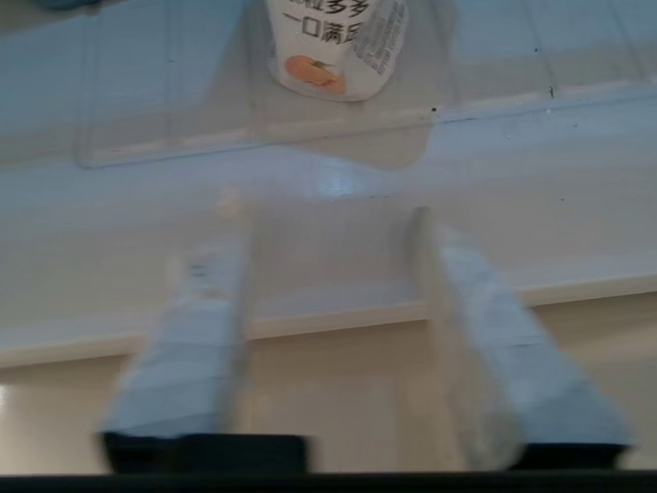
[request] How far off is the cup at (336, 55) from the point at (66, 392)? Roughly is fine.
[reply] approx. 159 millimeters
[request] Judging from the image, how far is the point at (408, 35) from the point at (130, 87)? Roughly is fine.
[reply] approx. 114 millimeters
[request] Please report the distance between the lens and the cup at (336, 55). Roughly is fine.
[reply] approx. 140 millimeters
